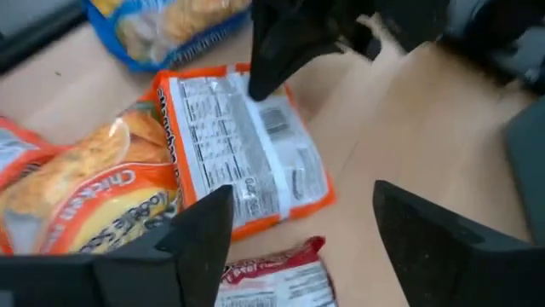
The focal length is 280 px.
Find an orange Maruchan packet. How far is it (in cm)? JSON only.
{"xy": [241, 145], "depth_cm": 20.3}
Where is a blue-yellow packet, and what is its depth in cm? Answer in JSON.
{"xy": [156, 33], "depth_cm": 23.6}
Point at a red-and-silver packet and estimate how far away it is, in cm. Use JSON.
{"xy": [283, 280], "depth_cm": 17.4}
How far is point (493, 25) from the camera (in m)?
0.299
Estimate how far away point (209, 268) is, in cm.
8.0
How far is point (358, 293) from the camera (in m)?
0.212
